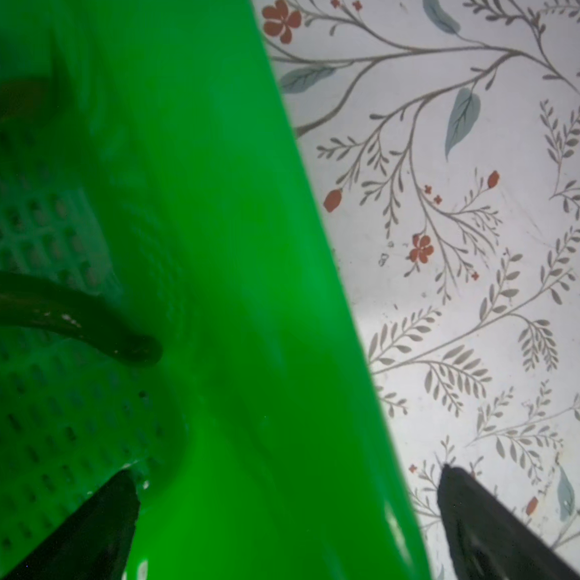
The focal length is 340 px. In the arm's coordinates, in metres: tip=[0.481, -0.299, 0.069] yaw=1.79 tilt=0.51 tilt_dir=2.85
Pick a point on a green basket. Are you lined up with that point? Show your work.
Green basket: at (80, 176)
Going straight down, the gripper lands at: (256, 426)
Error right in the picture ≈ -0.061 m
Error up in the picture ≈ 0.089 m
Picture right, in the arm's axes = (cos(yaw), sin(yaw)) = (cos(1.79), sin(1.79)) = (-0.217, 0.976)
Picture up, in the arm's axes = (-sin(yaw), cos(yaw)) = (-0.976, -0.217)
Move = error right * picture right + error up * picture up = -0.061 * (-0.217, 0.976) + 0.089 * (-0.976, -0.217) = (-0.074, -0.079) m
New position = tip + move = (0.481, -0.299) + (-0.074, -0.079) = (0.407, -0.378) m
Distance to move = sqrt((-0.074)^2 + (-0.079)^2) = 0.108 m
Lined up (within 0.02 m)? 0.108 >= 0.02, so no
